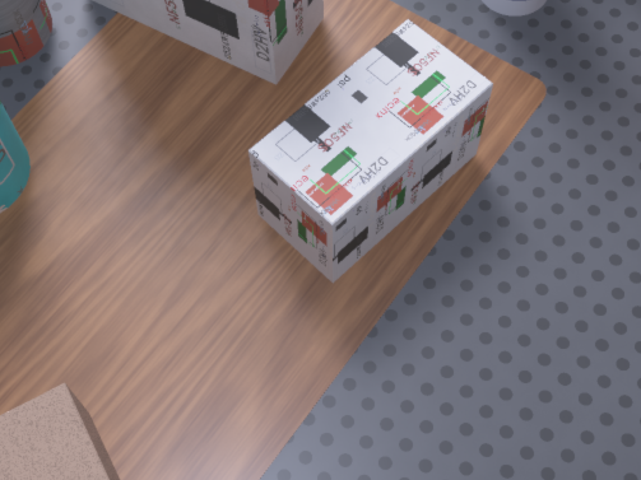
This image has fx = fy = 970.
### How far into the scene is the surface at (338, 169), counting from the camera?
About 51.2 centimeters.

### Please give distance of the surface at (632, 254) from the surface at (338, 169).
About 18.6 centimeters.

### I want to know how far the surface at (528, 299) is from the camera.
About 55.7 centimeters.

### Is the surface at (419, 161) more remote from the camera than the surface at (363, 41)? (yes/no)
No.

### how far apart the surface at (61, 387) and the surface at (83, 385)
About 5.9 centimeters.

